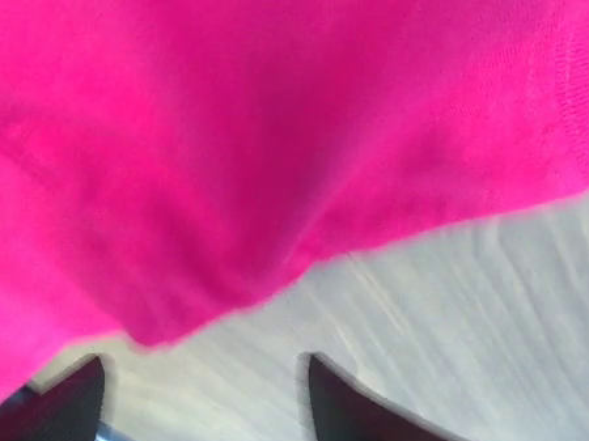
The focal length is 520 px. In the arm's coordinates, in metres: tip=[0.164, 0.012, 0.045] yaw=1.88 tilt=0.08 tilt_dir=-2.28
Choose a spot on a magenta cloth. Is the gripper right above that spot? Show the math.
Magenta cloth: at (50, 162)
Where the gripper would land: (208, 287)
Offset right in the picture ≈ -0.044 m
Offset up in the picture ≈ 0.044 m
Picture right, in the arm's axes = (cos(yaw), sin(yaw)) = (cos(1.88), sin(1.88)) = (-0.304, 0.953)
Picture up, in the arm's axes = (-sin(yaw), cos(yaw)) = (-0.953, -0.304)
Move = offset right × picture right + offset up × picture up = -0.044 × (-0.304, 0.953) + 0.044 × (-0.953, -0.304) = (-0.029, -0.055) m
Goal = tip + move = (0.164, 0.012) + (-0.029, -0.055) = (0.135, -0.043) m
Distance to move = √((-0.029)² + (-0.055)²) = 0.062 m
Lined up (within 0.02 m)? 0.062 ≥ 0.02, so no
